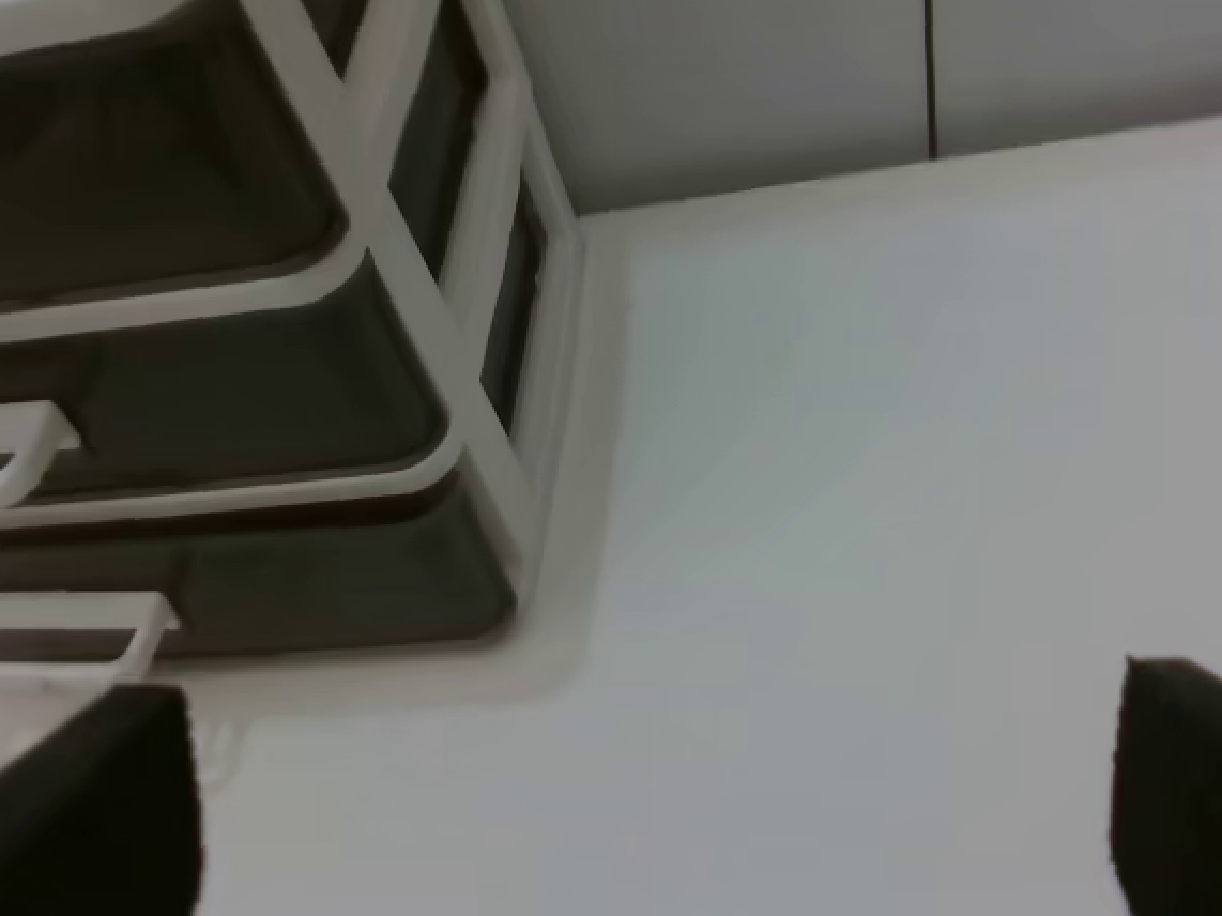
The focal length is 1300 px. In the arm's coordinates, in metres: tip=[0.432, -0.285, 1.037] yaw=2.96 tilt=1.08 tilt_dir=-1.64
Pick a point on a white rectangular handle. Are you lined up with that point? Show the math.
White rectangular handle: pixel (26, 433)
Where the gripper would land, going straight down: below the picture
Gap right in the picture ≈ -0.219 m
Gap up in the picture ≈ 0.200 m
Picture right, in the arm's axes = (cos(yaw), sin(yaw)) = (cos(2.96), sin(2.96)) = (-0.984, 0.181)
Picture up, in the arm's axes = (-sin(yaw), cos(yaw)) = (-0.181, -0.984)
Move = gap right * picture right + gap up * picture up = -0.219 * (-0.984, 0.181) + 0.200 * (-0.181, -0.984) = (0.179, -0.236) m
Goal = tip + move = (0.432, -0.285) + (0.179, -0.236) = (0.611, -0.521) m
Length of the move = sqrt(0.179^2 + (-0.236)^2) = 0.296 m
Lined up (within 0.02 m)? 0.296 >= 0.02, so no
